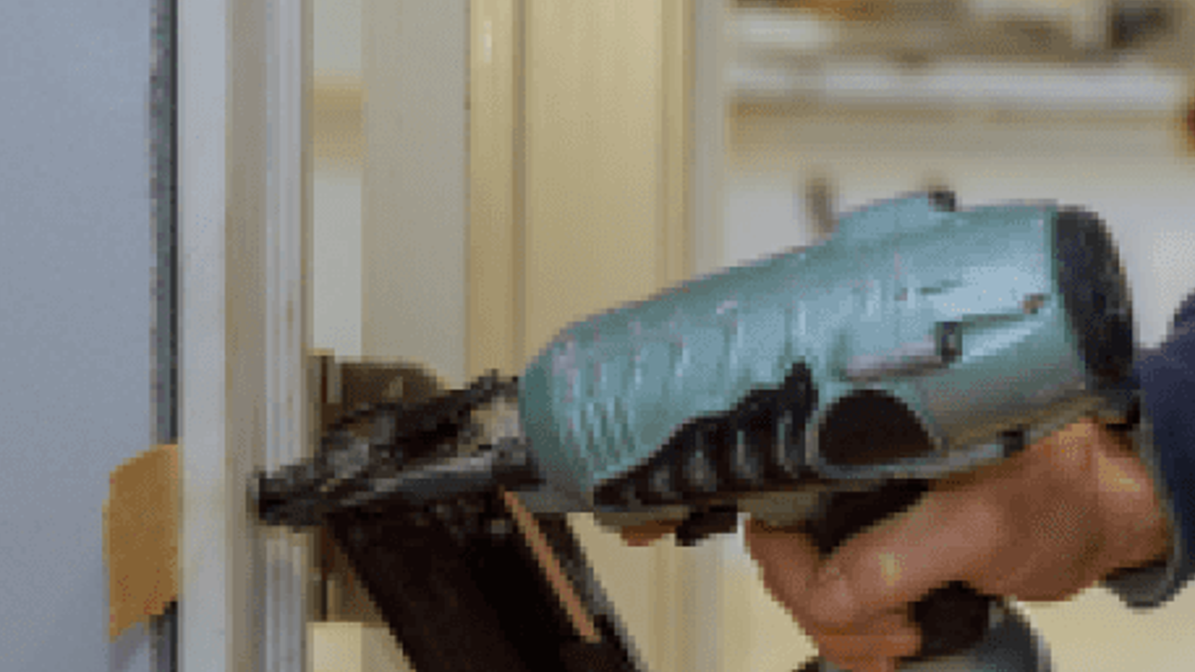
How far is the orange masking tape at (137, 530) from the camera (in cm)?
178.4
